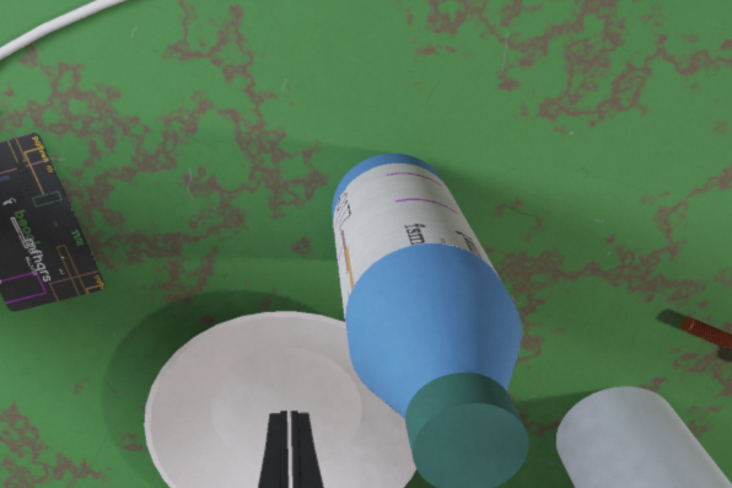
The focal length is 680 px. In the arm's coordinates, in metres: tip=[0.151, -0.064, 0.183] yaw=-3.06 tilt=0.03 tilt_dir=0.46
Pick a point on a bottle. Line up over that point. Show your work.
Bottle: pixel (429, 322)
Going straight down, the gripper lands at: (293, 160)
Error right in the image ≈ 0.041 m
Error up in the image ≈ -0.006 m
Image right, in the arm's axes = (cos(yaw), sin(yaw)) = (cos(-3.06), sin(-3.06)) = (-0.997, -0.082)
Image up, in the arm's axes = (-sin(yaw), cos(yaw)) = (0.082, -0.997)
Move = error right × image right + error up × image up = 0.041 × (-0.997, -0.082) + (-0.006) × (0.082, -0.997) = (-0.041, 0.003) m
Target = tip + move = (0.151, -0.064) + (-0.041, 0.003) = (0.110, -0.061) m
Length of the move = √((-0.041)² + 0.003²) = 0.041 m
Lined up before the move (within 0.02 m)? 0.041 ≥ 0.02, so no
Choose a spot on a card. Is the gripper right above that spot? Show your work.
Card: pixel (21, 221)
Going straight down, the gripper lands at: (293, 160)
Error right in the image ≈ -0.134 m
Error up in the image ≈ -0.028 m
Image right, in the arm's axes = (cos(yaw), sin(yaw)) = (cos(-3.06), sin(-3.06)) = (-0.997, -0.082)
Image up, in the arm's axes = (-sin(yaw), cos(yaw)) = (0.082, -0.997)
Move = error right × image right + error up × image up = -0.134 × (-0.997, -0.082) + (-0.028) × (0.082, -0.997) = (0.131, 0.039) m
Target = tip + move = (0.151, -0.064) + (0.131, 0.039) = (0.282, -0.025) m
Length of the move = √(0.131² + 0.039²) = 0.137 m
Lined up (within 0.02 m)? 0.137 ≥ 0.02, so no
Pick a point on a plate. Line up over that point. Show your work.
Plate: pixel (235, 403)
Going straight down, the gripper lands at: (293, 160)
Error right in the image ≈ -0.034 m
Error up in the image ≈ -0.137 m
Image right, in the arm's axes = (cos(yaw), sin(yaw)) = (cos(-3.06), sin(-3.06)) = (-0.997, -0.082)
Image up, in the arm's axes = (-sin(yaw), cos(yaw)) = (0.082, -0.997)
Move = error right × image right + error up × image up = -0.034 × (-0.997, -0.082) + (-0.137) × (0.082, -0.997) = (0.023, 0.139) m
Target = tip + move = (0.151, -0.064) + (0.023, 0.139) = (0.174, 0.075) m
Length of the move = √(0.023² + 0.139²) = 0.141 m
Lined up before the move (within 0.02 m)? 0.141 ≥ 0.02, so no
